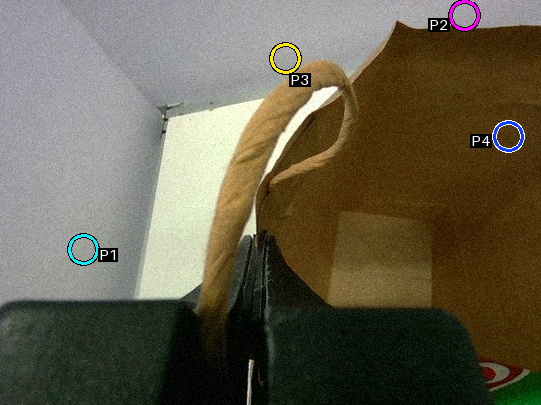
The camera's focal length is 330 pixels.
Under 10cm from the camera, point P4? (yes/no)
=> no
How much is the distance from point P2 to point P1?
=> distance from point P2 to point P1 is roughly 65.3cm
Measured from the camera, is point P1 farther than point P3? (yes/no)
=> no
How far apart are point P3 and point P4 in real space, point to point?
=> Between point P3 and point P4, the distance is 44.1cm.
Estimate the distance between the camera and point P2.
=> The image puts point P2 at a depth of 48.7cm.
